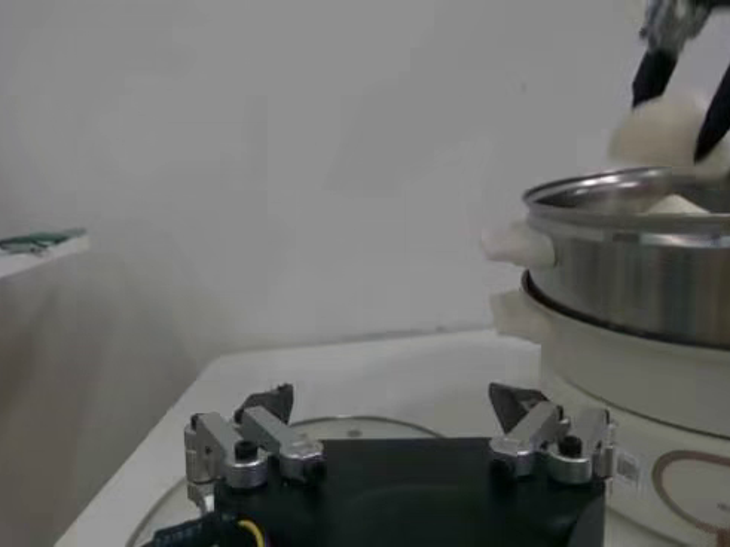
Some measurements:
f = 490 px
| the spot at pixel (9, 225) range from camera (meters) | 0.734 |
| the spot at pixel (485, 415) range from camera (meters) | 0.494 |
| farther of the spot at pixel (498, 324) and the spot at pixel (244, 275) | spot at pixel (244, 275) |
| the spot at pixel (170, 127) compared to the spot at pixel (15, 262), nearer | spot at pixel (15, 262) |
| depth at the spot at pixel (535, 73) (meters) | 0.614 |
